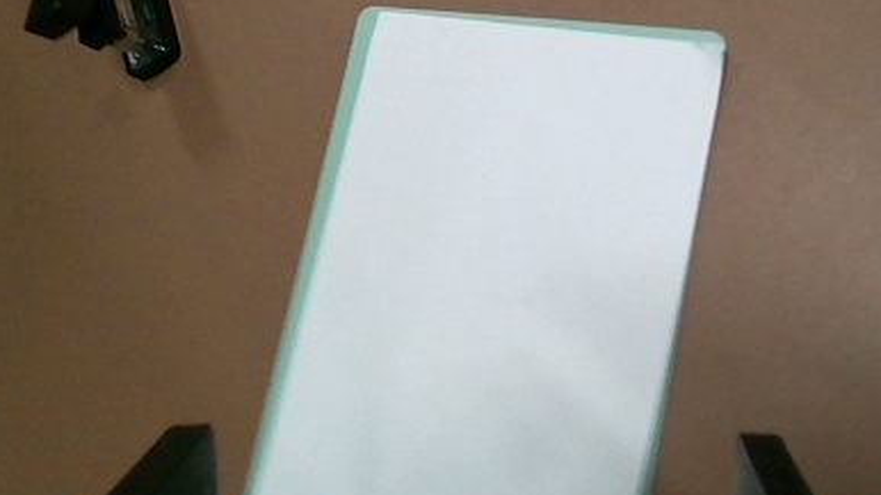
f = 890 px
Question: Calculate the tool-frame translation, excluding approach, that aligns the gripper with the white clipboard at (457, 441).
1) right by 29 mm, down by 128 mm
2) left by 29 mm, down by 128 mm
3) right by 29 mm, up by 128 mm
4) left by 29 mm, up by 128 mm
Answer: 2)

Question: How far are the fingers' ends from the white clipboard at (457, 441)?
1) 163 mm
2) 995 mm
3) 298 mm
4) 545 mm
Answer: 3)

